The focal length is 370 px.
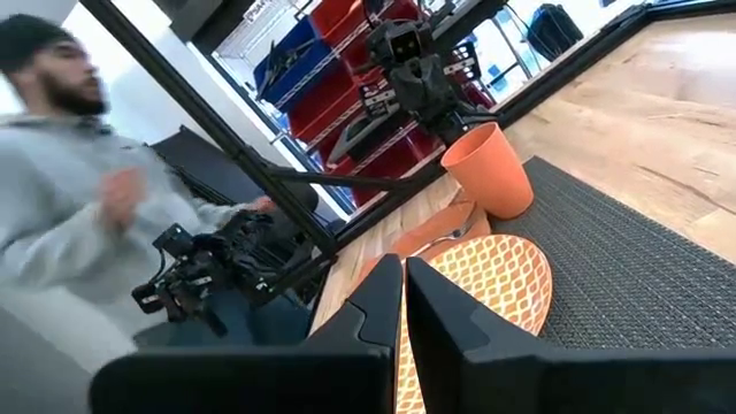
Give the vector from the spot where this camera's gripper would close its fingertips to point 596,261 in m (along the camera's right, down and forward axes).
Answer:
(0.184, 0.027, 0.208)

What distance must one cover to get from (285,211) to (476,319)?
2.476 feet

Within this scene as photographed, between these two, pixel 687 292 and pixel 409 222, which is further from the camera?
pixel 409 222

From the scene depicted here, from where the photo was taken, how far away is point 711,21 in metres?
0.490

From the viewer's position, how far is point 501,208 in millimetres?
452

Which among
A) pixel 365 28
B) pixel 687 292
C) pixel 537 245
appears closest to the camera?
pixel 687 292

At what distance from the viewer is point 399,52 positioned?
0.563m

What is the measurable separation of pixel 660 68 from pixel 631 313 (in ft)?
1.296

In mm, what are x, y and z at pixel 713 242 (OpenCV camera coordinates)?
(242, 23, 260)

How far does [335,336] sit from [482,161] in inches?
15.51

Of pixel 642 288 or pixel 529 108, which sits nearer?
pixel 642 288

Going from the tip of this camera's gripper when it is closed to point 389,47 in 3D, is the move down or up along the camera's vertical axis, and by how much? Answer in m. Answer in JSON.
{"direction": "up", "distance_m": 0.265}

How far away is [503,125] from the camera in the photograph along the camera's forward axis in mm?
705

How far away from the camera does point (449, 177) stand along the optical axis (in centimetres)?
70.8

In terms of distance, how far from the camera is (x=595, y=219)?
1.170ft

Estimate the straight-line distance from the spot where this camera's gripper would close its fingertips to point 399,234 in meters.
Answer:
0.555

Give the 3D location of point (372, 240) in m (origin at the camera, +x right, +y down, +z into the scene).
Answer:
(0.007, 0.063, 0.731)

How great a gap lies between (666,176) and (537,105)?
0.394m

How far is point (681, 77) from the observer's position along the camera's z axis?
43.8 cm

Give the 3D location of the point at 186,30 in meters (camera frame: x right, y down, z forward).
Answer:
(-0.546, -0.537, 1.118)

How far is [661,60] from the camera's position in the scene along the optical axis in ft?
1.635

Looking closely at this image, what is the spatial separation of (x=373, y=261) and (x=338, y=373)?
24.32 inches

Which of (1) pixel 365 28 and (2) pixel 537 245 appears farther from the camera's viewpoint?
(1) pixel 365 28

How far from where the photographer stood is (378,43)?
583 mm

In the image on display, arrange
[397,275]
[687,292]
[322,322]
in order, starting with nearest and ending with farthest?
[397,275]
[687,292]
[322,322]

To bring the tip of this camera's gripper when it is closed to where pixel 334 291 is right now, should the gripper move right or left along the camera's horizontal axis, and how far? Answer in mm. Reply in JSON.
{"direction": "left", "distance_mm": 71}

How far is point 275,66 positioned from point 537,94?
73.3 centimetres
